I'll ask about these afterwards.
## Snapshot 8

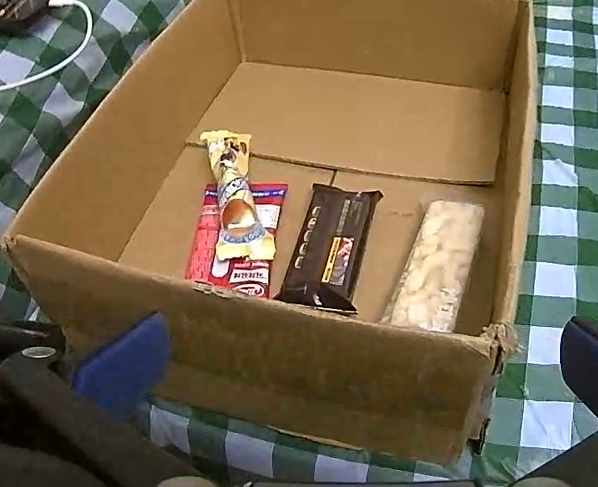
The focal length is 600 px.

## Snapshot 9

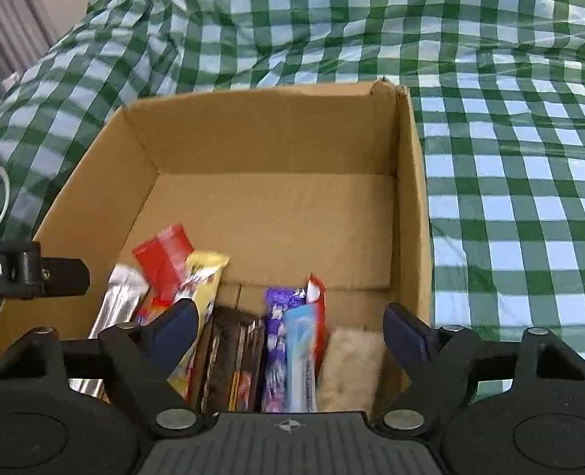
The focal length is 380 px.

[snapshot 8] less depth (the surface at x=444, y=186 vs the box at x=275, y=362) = box at x=275, y=362
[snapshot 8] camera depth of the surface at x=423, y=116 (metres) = 0.504
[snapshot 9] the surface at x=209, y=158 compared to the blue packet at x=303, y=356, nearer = blue packet at x=303, y=356
